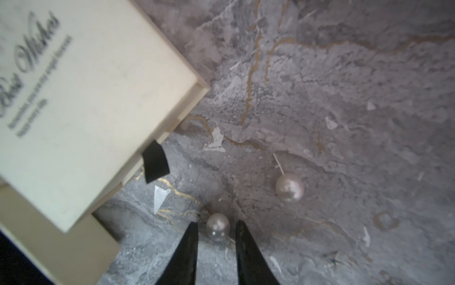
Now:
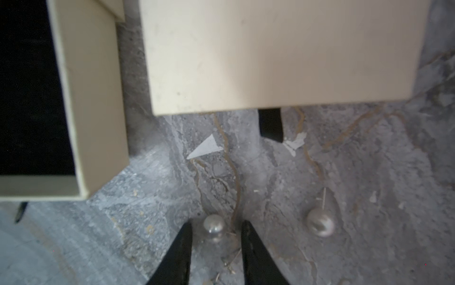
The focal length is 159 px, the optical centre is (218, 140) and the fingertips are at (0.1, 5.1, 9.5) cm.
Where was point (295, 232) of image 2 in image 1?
[283, 207]
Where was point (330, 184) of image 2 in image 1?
[276, 146]
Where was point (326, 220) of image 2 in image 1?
[289, 184]
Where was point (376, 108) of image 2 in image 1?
[256, 56]
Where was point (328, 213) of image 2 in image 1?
[296, 172]
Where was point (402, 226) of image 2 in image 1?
[393, 122]
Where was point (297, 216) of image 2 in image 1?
[272, 193]
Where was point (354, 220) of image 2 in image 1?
[331, 156]
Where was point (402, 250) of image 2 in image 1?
[420, 143]
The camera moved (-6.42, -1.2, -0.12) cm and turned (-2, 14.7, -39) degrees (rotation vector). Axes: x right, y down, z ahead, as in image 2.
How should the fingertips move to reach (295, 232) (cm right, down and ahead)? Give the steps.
In image 1: (283, 207)
Lens distortion: small
With the camera's turn undone = (283, 207) rotated by (2, -14.7, 39) degrees = (190, 211)
Disparity in x = 190 - 295 = -105 px
Pixels from centre = 190 - 218 = -28 px
Depth = (focal length · move right - pixels from centre · move ahead) / disparity = (159 · (-6.42) - (-28) · (-0.12)) / (-105) = (-1020.78 - 3.36) / (-105) = -1024.14 / (-105) = 9.8 cm
Right of the camera ≈ 4.7 cm
Down from the camera ≈ 5.2 cm
From the fingertips = (right, down, depth) - fingertips = (4.7, 5.2, 9.8) - (0.1, 5.1, 9.5) = (4.6, 0.1, 0.3) cm
Would closing now pinch that exact spot? maybe
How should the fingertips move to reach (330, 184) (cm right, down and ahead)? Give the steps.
In image 1: (276, 146)
Lens distortion: small
With the camera's turn undone = (276, 146) rotated by (2, -14.7, 39) degrees = (222, 161)
Disparity in x = 222 - 330 = -108 px
Pixels from centre = 222 - 218 = 4 px
Depth = (focal length · move right - pixels from centre · move ahead) / disparity = (159 · (-6.42) - 4 · (-0.12)) / (-108) = (-1020.78 - (-0.48)) / (-108) = -1020.3 / (-108) = 9.4 cm
Right of the camera ≈ 6.7 cm
Down from the camera ≈ 2.4 cm
From the fingertips = (right, down, depth) - fingertips = (6.7, 2.4, 9.4) - (0.1, 5.1, 9.5) = (6.6, -2.7, -0.1) cm
Would closing now pinch that exact spot? no
